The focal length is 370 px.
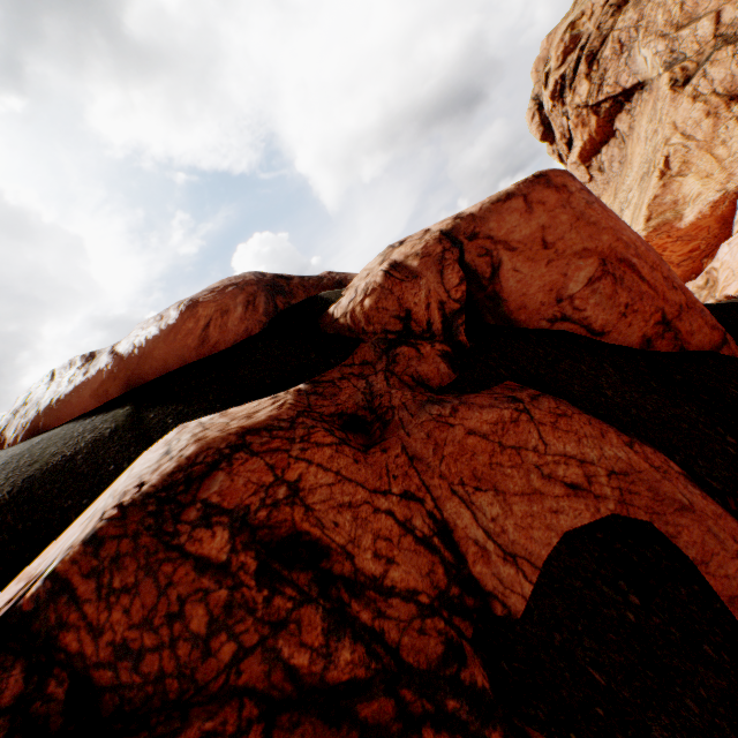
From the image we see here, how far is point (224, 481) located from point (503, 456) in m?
3.24

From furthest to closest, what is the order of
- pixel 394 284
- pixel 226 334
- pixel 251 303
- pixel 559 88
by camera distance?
pixel 559 88 → pixel 251 303 → pixel 226 334 → pixel 394 284

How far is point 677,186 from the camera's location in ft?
78.4

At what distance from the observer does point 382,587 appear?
345cm

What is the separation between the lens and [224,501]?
3344 millimetres

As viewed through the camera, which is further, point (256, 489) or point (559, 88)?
point (559, 88)

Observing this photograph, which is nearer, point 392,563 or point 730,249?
point 392,563

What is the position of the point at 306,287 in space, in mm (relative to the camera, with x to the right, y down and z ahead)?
(-1581, -2045, 9281)

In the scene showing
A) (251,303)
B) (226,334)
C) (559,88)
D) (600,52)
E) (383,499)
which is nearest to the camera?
(383,499)

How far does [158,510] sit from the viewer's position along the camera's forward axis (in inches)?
127

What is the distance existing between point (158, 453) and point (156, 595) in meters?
1.65

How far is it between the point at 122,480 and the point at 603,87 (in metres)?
39.4

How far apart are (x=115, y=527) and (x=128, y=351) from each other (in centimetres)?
494

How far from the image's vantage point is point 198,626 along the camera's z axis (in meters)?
2.77

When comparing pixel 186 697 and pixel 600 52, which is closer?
pixel 186 697

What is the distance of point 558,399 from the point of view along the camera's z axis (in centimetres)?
526

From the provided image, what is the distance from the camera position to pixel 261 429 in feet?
13.5

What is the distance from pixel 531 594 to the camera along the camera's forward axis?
3865 mm

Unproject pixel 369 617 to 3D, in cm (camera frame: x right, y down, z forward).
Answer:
(1, 216, 320)

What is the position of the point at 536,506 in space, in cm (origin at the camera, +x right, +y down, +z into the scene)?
(198, 163, 436)

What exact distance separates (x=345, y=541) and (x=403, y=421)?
177cm

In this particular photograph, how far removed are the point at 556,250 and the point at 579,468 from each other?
402 cm

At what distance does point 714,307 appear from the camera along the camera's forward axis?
848 centimetres
